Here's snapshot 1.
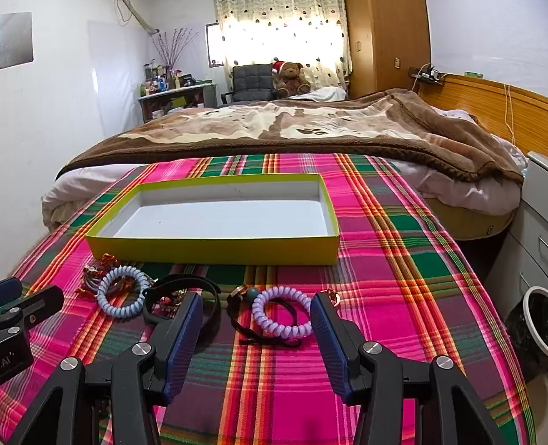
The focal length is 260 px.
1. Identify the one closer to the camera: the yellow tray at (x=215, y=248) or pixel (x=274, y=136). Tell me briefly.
Should be the yellow tray at (x=215, y=248).
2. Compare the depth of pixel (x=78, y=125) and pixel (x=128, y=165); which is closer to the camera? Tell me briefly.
Pixel (x=128, y=165) is in front.
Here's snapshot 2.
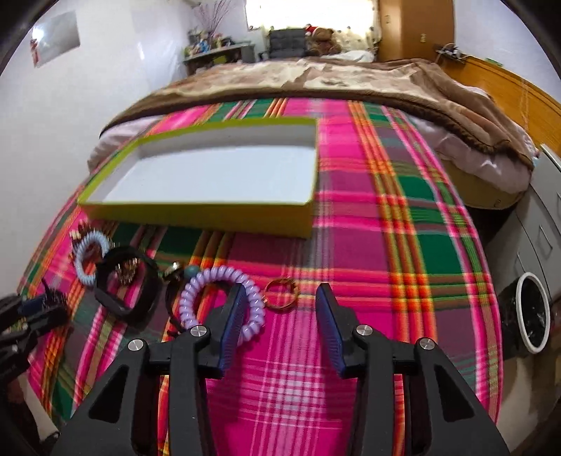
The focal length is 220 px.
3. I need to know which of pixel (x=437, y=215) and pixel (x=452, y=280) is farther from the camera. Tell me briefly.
The farther one is pixel (x=437, y=215).
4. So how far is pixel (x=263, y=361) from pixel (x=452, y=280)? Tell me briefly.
Straight line: 141 mm.
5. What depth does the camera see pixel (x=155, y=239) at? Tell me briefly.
It's roughly 169 mm from the lens.
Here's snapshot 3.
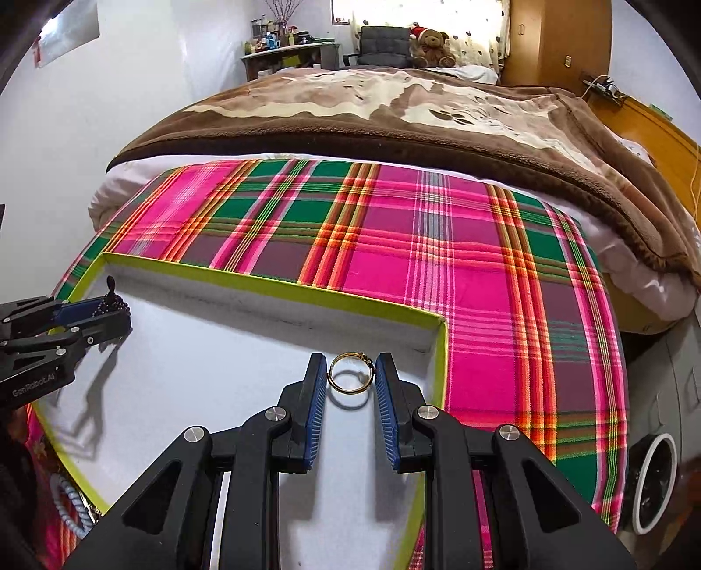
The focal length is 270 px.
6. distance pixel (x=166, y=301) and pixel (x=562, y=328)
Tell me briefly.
279 mm or so.
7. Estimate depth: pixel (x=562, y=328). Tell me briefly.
Roughly 139 mm from the viewpoint.
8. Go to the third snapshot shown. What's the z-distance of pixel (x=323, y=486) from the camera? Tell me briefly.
Depth: 101 mm.
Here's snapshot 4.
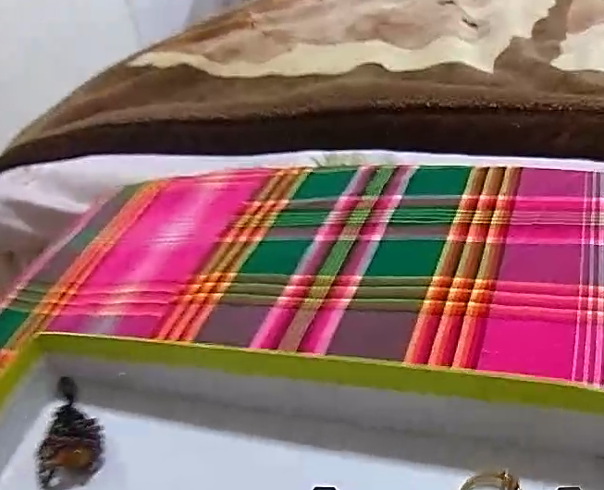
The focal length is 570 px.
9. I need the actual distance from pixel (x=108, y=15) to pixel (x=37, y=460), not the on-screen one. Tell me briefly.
~1877 mm
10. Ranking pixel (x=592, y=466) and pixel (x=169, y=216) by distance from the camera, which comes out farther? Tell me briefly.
That's pixel (x=169, y=216).
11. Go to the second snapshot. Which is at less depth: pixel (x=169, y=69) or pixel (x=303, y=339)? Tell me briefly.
It's pixel (x=303, y=339).
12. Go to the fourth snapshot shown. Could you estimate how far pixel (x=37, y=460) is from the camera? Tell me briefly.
Looks like 246 mm.
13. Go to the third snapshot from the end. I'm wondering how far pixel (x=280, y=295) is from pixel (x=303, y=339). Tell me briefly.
They're about 31 mm apart.
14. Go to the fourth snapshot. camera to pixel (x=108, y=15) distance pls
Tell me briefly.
Close to 1792 mm.
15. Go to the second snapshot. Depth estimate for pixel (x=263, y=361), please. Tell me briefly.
104 mm from the camera.
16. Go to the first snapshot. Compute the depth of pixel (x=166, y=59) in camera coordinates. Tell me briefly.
Depth: 2269 mm.
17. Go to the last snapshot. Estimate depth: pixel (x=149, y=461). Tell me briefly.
Roughly 223 mm.
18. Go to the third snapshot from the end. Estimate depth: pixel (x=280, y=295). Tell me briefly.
Estimated at 129 mm.
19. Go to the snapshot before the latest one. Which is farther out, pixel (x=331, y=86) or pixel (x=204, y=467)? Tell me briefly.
I think pixel (x=331, y=86).
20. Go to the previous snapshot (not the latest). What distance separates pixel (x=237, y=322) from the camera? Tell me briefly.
153 mm, roughly.
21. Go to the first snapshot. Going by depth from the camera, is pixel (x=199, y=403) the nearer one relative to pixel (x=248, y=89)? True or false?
true
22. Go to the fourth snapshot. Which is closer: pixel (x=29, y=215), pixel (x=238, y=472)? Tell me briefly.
Pixel (x=238, y=472) is closer to the camera.
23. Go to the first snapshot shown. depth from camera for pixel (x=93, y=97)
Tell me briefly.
It's about 1485 mm away.
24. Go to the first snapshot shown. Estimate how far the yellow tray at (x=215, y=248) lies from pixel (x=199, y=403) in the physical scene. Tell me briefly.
My estimate is 138 mm.
